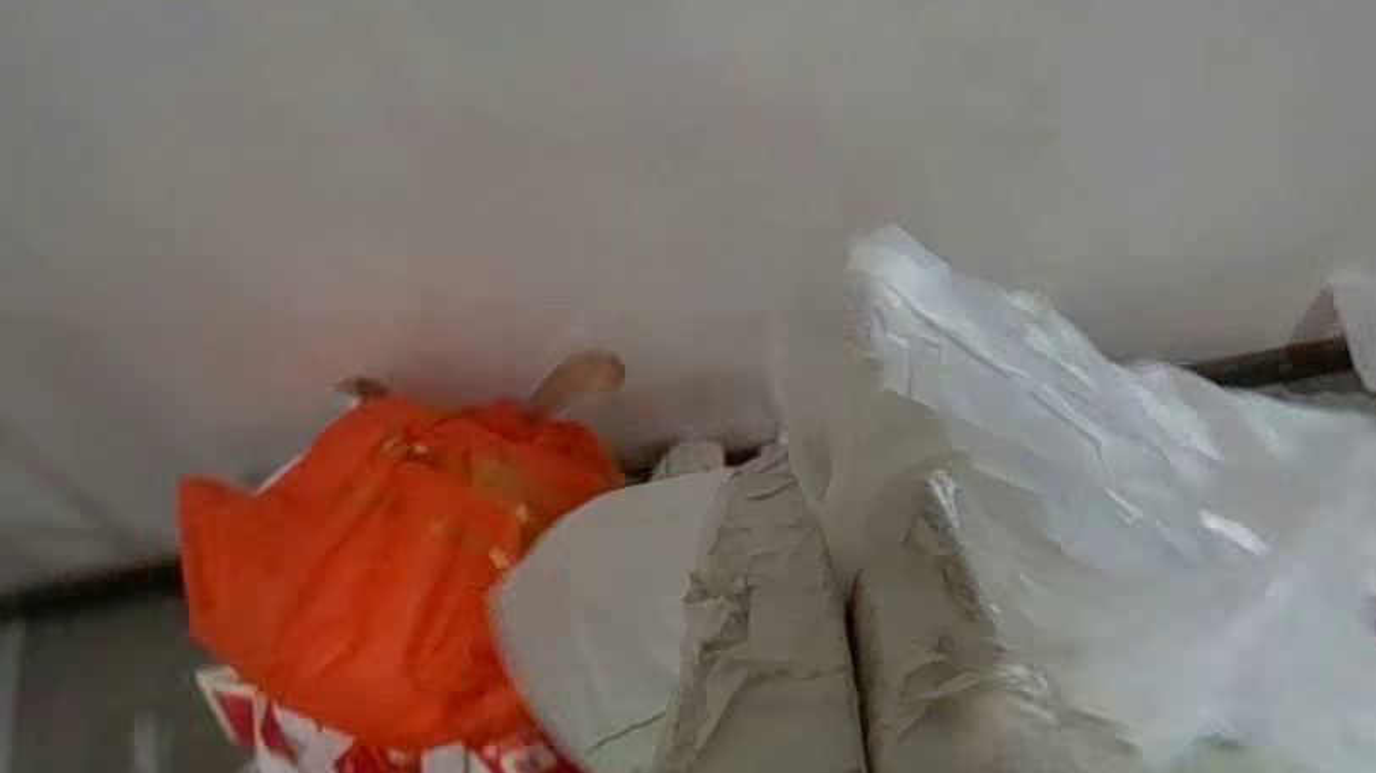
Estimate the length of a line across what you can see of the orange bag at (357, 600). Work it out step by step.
True size ≈ 17.8 cm
Endpoints: (314, 718), (428, 409)
Size in pixels = √((428 - 314)² + (718 - 409)²) = 329 px
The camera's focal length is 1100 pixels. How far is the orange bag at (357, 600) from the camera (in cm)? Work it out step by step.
Depth = focal length × true size / size in pixels = 1100 × 17.8 / 329 = 59.5 cm
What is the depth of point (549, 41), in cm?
45.1
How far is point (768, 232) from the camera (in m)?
0.60
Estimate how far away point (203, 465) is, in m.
0.73
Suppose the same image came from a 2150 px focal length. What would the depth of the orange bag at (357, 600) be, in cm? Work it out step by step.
Depth = focal length × true size / size in pixels = 2150 × 17.8 / 329 = 116.3 cm
